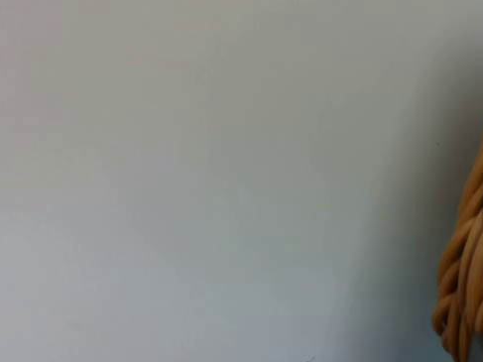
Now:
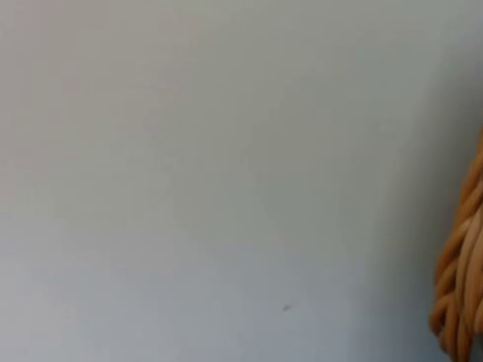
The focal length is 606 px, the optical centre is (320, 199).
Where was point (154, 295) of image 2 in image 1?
[191, 318]
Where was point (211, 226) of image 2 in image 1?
[257, 265]
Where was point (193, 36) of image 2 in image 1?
[286, 90]
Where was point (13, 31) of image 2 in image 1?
[139, 52]
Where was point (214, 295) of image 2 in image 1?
[243, 331]
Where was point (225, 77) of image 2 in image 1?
[303, 133]
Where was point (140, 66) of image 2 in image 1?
[235, 107]
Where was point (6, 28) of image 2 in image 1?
[134, 48]
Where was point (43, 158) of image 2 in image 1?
[133, 169]
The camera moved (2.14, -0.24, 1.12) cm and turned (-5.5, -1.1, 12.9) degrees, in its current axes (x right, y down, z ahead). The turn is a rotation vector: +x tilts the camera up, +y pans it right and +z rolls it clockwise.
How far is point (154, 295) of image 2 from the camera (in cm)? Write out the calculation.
In image 1: (191, 318)
Lens distortion: small
Corrected for the turn = (191, 318) rotated by (5.5, 1.1, -12.9) degrees = (228, 283)
Parallax in x = 228 - 154 = 74 px
Pixels from centre = 228 - 320 = -92 px
Depth = (focal length * move right - pixels from centre * move ahead) / parallax = (606 * 2.14 - (-92) * 1.12) / 74 = (1296.84 - (-103.04)) / 74 = 1399.88 / 74 = 18.9 cm
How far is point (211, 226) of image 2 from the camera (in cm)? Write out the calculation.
In image 1: (257, 265)
Lens distortion: small
Corrected for the turn = (257, 265) rotated by (5.5, 1.1, -12.9) degrees = (279, 218)
Parallax in x = 279 - 211 = 68 px
Pixels from centre = 279 - 320 = -41 px
Depth = (focal length * move right - pixels from centre * move ahead) / parallax = (606 * 2.14 - (-41) * 1.12) / 68 = (1296.84 - (-45.92)) / 68 = 1342.76 / 68 = 19.7 cm
